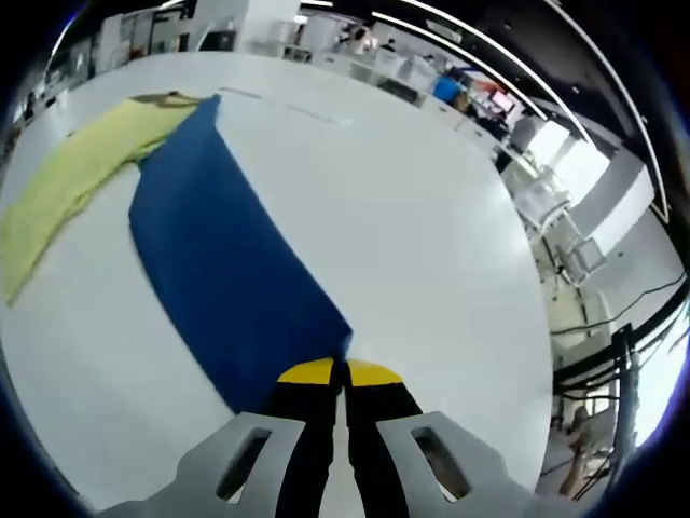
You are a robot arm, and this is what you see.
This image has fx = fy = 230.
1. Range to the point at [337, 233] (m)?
~0.194 m
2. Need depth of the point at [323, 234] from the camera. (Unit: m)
~0.188 m
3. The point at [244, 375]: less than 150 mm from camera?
yes
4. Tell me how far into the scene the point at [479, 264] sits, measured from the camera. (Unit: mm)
~243 mm
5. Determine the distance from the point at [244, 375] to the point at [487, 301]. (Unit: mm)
~240 mm
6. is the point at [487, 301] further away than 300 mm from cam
no
